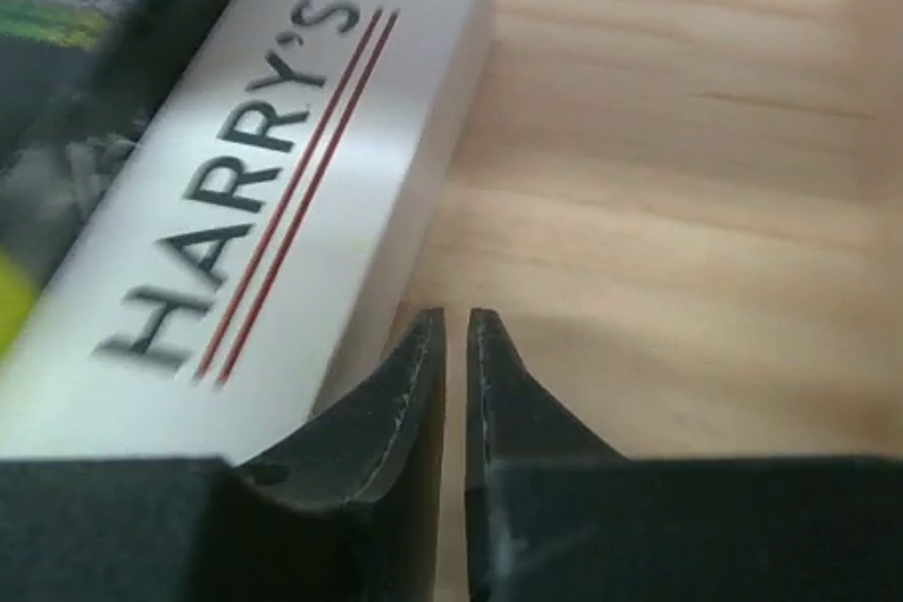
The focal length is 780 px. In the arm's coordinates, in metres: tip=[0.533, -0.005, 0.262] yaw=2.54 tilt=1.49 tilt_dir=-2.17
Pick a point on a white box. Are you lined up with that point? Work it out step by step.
White box: pixel (234, 280)
Spot straight below the gripper: (459, 381)
Offset right in the image ≈ -0.041 m
Offset up in the image ≈ 0.005 m
Image right, in the arm's axes = (cos(yaw), sin(yaw)) = (cos(2.54), sin(2.54)) = (-0.824, 0.566)
Image up, in the arm's axes = (-sin(yaw), cos(yaw)) = (-0.566, -0.824)
Move = offset right * image right + offset up * image up = -0.041 * (-0.824, 0.566) + 0.005 * (-0.566, -0.824) = (0.031, -0.027) m
New position = tip + move = (0.533, -0.005) + (0.031, -0.027) = (0.564, -0.032) m
Distance to move = sqrt(0.031^2 + (-0.027)^2) = 0.041 m
Lined up (within 0.02 m)? 0.041 >= 0.02, so no
